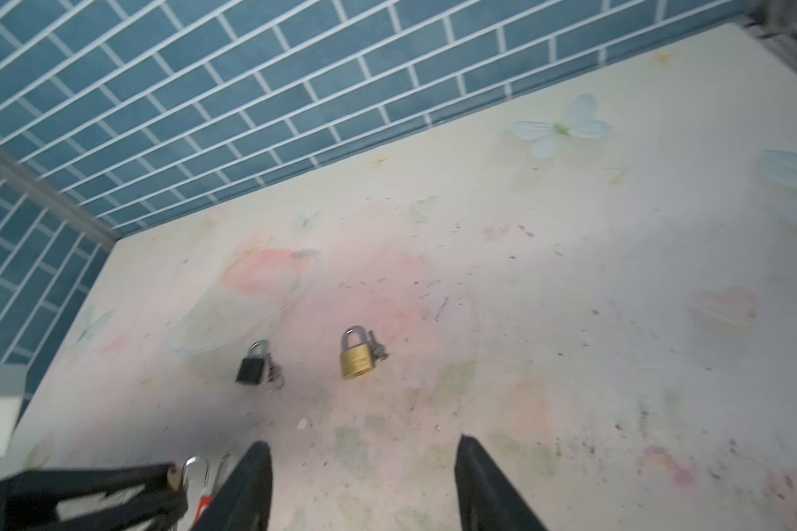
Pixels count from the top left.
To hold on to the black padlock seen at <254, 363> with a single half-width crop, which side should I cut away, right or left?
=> right
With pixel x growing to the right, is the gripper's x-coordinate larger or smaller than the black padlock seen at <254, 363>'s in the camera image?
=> larger
